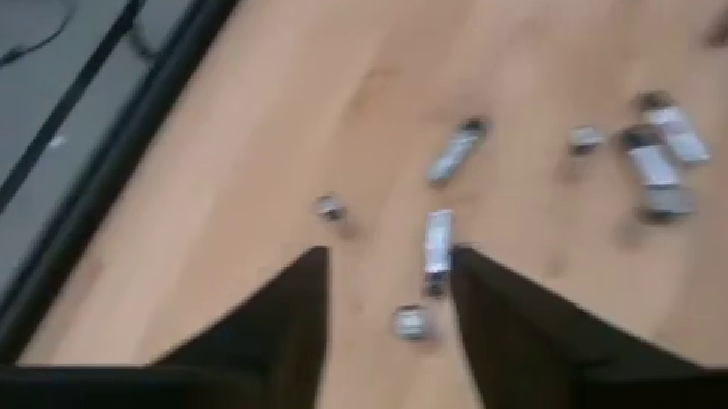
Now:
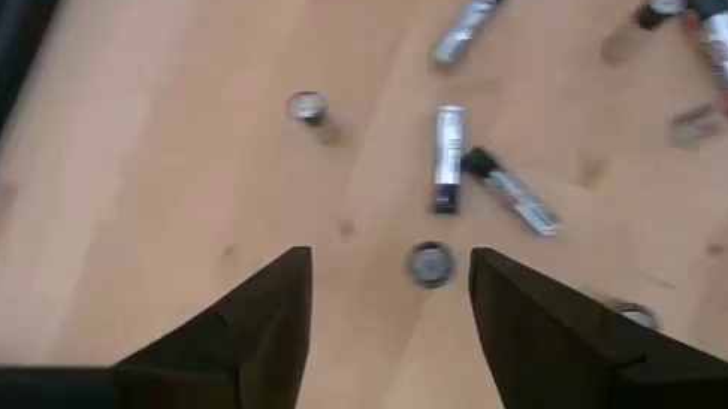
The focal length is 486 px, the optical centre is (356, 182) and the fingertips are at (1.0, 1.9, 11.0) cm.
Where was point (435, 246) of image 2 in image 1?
[420, 308]
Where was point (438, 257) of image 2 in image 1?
[424, 318]
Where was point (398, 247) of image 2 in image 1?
[394, 314]
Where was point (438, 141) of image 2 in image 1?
[431, 236]
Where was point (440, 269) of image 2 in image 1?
[426, 328]
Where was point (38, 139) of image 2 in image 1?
[126, 228]
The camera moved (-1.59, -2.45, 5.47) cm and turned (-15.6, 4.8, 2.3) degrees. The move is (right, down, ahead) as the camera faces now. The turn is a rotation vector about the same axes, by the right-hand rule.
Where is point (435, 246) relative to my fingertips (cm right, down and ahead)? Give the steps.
Same point in image 1: (420, 308)
Lens distortion: small
Without the rotation = (420, 308) rotated by (15.6, -4.8, -2.3) degrees = (380, 171)
Disparity in y = 171 − 246 = -75 px
Pixels from centre = 171 − 182 = -11 px
Depth = (focal length × move down − pixels from centre × move ahead) / disparity = (486 × (-2.45) − (-11) × 5.47) / (-75) = (-1190.7 − (-60.17)) / (-75) = -1130.53 / (-75) = 15.1 cm
Right of the camera = (x − centre x) × depth / focal length = (435 − 356) × 15.1 / 486 = 2.5 cm
Down from the camera = (y − centre y) × depth / focal length = (246 − 182) × 15.1 / 486 = 2.0 cm
From the fingertips = (right, down, depth) − fingertips = (2.5, 2.0, 15.1) − (1.0, 1.9, 11.0) = (1.5, 0.1, 4.1) cm
Between the fingers? no
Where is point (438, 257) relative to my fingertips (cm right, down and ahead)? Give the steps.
Same point in image 1: (424, 318)
Lens distortion: small
Without the rotation = (424, 318) rotated by (15.6, -4.8, -2.3) degrees = (383, 180)
Disparity in y = 180 − 257 = -77 px
Pixels from centre = 180 − 182 = -2 px
Depth = (focal length × move down − pixels from centre × move ahead) / disparity = (486 × (-2.45) − (-2) × 5.47) / (-77) = (-1190.7 − (-10.94)) / (-77) = -1179.76 / (-77) = 15.3 cm
Right of the camera = (x − centre x) × depth / focal length = (438 − 356) × 15.3 / 486 = 2.6 cm
Down from the camera = (y − centre y) × depth / focal length = (257 − 182) × 15.3 / 486 = 2.4 cm
From the fingertips = (right, down, depth) − fingertips = (2.6, 2.4, 15.3) − (1.0, 1.9, 11.0) = (1.6, 0.5, 4.3) cm
Between the fingers? no
